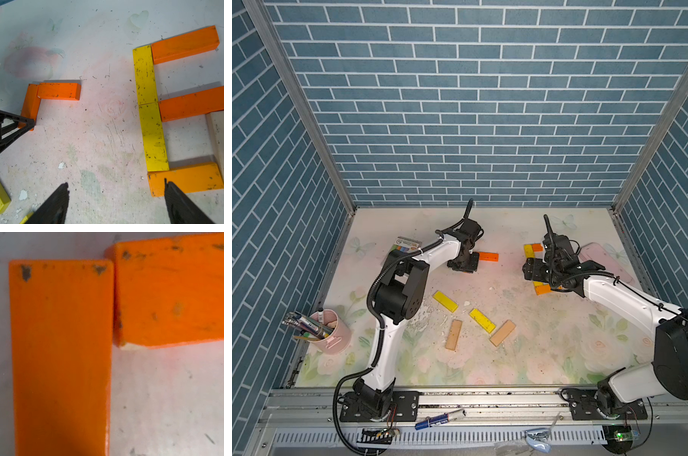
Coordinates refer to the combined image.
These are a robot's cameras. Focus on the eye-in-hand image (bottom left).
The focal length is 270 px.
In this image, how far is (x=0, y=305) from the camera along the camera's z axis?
80mm

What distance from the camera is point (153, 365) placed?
0.096 metres

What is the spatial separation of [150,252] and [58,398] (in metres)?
0.046

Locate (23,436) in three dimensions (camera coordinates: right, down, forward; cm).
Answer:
(-2.6, 2.5, 7.5)

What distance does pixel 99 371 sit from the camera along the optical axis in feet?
0.253

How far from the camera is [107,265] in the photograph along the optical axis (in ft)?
0.238

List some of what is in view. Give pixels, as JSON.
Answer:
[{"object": "held orange block", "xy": [60, 370]}]

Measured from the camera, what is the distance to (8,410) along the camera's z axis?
0.087m

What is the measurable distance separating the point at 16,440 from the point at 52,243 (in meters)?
0.056

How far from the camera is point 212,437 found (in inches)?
4.21

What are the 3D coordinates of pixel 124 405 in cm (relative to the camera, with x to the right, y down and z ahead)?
(0.3, 2.0, 9.6)

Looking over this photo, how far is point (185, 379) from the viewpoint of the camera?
100 mm

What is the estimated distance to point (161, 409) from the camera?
10.0 centimetres
